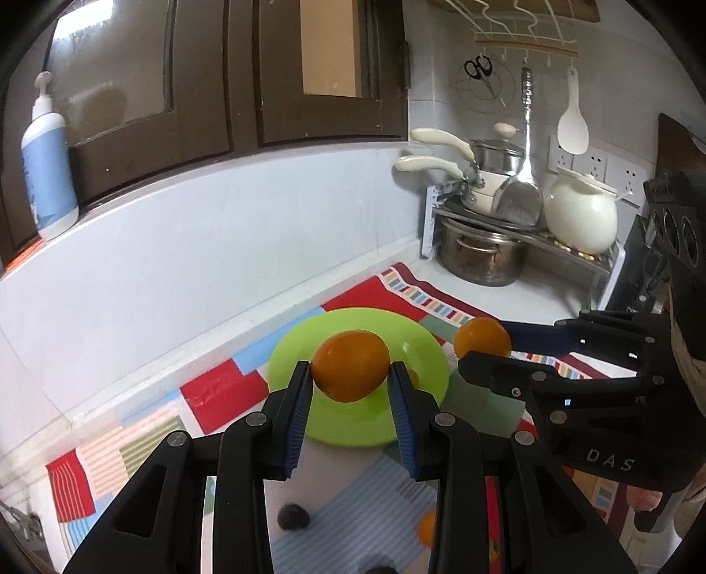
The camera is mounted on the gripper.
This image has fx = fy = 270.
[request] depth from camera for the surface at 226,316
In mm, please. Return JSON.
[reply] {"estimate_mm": 329}
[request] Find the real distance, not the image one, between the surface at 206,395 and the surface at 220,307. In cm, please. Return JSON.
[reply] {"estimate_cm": 11.4}
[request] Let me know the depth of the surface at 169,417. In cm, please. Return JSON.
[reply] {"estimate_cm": 26.0}
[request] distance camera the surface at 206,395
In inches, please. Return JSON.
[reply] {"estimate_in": 11.5}
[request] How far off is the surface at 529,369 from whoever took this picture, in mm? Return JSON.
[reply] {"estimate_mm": 104}
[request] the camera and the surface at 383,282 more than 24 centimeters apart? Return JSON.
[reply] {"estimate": true}
